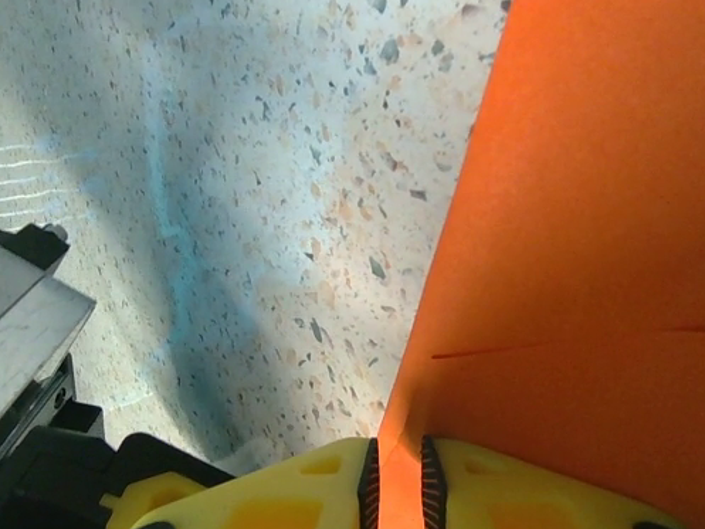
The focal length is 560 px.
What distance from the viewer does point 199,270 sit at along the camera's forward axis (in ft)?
0.512

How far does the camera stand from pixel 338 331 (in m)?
0.110

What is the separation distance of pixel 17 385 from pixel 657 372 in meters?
0.085

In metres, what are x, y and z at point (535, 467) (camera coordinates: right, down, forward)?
(0.025, 0.028, 0.075)

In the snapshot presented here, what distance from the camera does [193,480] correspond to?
0.483 feet

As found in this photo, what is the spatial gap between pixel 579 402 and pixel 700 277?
0.072 feet

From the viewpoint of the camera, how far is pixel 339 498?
0.224 ft

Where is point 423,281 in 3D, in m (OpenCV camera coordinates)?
(0.011, 0.003, 0.087)

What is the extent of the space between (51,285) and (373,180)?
57 millimetres

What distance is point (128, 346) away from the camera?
23.4cm

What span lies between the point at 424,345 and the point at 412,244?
16 mm

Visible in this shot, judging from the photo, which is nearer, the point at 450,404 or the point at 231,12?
the point at 450,404

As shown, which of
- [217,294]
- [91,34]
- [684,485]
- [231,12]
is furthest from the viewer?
[91,34]

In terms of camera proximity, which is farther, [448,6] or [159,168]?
[159,168]

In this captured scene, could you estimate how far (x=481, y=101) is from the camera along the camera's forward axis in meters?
0.068

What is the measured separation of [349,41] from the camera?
0.087 m

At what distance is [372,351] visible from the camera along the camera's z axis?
0.337 ft

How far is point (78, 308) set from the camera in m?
0.098

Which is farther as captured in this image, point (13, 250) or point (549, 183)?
point (13, 250)

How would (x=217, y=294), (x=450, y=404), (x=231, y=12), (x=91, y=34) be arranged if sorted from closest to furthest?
(x=450, y=404) → (x=231, y=12) → (x=217, y=294) → (x=91, y=34)

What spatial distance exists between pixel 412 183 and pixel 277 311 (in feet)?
0.181

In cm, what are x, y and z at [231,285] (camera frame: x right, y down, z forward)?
(-3.0, 0.5, 14.2)
